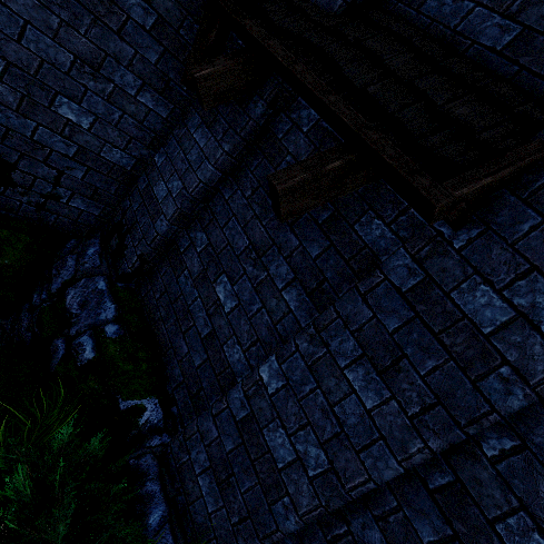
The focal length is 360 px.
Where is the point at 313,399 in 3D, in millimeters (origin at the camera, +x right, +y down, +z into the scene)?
(262, 830, 2233)

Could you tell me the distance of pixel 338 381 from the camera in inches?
85.3

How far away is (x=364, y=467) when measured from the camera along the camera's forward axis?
1937 millimetres

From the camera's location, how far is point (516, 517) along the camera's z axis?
1670 mm

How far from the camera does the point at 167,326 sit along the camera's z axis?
363cm

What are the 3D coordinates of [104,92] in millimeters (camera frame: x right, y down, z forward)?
(-1676, -1759, 3679)

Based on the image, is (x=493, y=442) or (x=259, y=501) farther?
(x=259, y=501)

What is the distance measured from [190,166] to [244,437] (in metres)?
2.64

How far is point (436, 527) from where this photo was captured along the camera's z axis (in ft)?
6.03

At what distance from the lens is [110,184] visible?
437 centimetres

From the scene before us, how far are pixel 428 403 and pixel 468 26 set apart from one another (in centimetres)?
244

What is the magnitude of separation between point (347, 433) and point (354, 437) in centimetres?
5

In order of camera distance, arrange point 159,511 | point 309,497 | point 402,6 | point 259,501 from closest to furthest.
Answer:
point 309,497 < point 259,501 < point 159,511 < point 402,6

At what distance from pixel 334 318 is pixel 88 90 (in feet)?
10.8

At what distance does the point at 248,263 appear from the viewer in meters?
3.17

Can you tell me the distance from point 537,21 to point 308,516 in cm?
325

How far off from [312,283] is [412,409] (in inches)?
45.6

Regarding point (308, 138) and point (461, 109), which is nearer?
point (461, 109)

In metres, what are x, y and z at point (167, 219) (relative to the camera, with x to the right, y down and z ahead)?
(-1.09, -0.53, 3.73)

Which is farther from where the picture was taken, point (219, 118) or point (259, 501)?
point (219, 118)

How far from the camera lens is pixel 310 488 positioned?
6.83 ft

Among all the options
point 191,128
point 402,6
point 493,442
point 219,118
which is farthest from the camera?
point 191,128

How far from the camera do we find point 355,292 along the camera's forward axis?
2.27 meters
